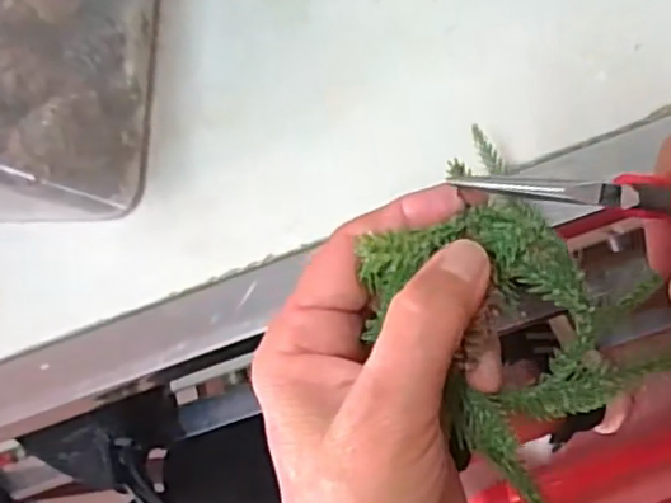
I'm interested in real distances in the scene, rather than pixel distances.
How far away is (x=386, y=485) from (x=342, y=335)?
2.02 inches

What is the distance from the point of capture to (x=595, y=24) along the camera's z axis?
1.053 ft

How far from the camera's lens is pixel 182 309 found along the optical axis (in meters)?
0.36

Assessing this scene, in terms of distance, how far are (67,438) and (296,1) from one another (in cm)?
32.9

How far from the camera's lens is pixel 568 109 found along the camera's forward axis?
12.47 inches

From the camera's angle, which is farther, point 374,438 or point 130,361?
point 130,361

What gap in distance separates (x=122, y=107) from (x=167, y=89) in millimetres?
30

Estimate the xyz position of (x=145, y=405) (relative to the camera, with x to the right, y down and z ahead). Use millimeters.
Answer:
(-122, 103, 522)

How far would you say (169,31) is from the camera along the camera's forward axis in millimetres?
387

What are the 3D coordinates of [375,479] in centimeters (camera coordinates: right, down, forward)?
(1.1, 5.9, 19.5)

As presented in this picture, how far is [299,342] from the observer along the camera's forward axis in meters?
0.23

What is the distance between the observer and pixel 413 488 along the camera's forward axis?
0.20 m

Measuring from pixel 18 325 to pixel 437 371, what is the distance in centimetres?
27.5

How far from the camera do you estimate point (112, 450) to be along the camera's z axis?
0.53 meters

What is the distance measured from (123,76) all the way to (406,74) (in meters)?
0.12

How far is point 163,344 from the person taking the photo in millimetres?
359

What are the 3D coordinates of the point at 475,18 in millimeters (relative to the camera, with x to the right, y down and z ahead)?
(63, -101, 339)

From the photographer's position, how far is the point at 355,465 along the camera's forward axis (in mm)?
198

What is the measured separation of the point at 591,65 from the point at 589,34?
14mm
